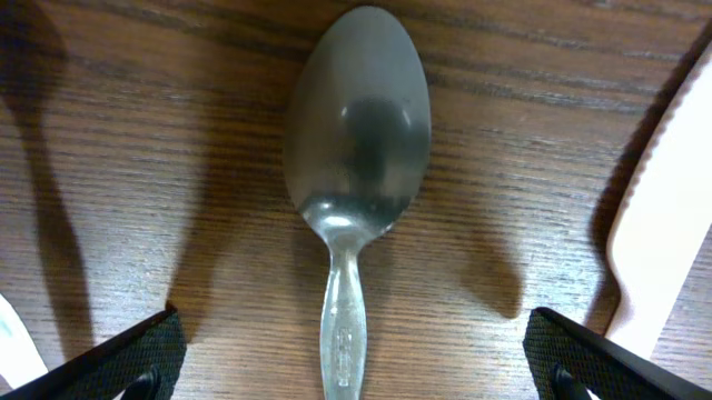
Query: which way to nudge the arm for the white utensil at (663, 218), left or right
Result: right
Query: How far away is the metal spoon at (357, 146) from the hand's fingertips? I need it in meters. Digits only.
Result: 0.053
